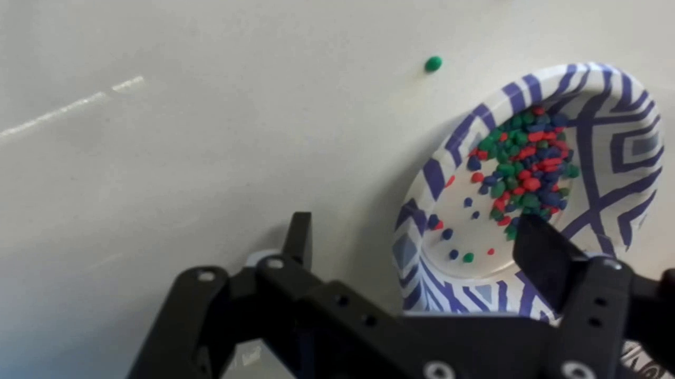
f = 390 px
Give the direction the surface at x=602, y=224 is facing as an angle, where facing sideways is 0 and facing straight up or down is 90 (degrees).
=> 25 degrees
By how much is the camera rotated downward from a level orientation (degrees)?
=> 58 degrees
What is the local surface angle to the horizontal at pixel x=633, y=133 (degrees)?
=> 63 degrees
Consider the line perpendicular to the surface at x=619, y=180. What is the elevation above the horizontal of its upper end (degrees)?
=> 27 degrees
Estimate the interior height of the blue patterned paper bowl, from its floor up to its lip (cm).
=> 3.4 cm
